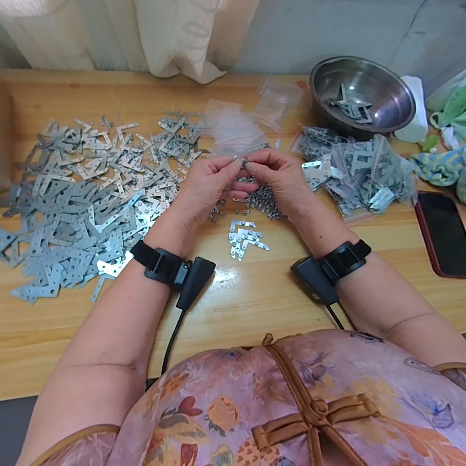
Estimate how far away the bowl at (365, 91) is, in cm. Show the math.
Edge pixels: (311, 98), (414, 98)
Actual span ≈ 21.5 cm
Apparent span = 414 - 311 = 103 px
Focal length ≈ 210 px
Distance = focal length · actual span / apparent span = 210 · 21.5 / 103 = 43.8 cm
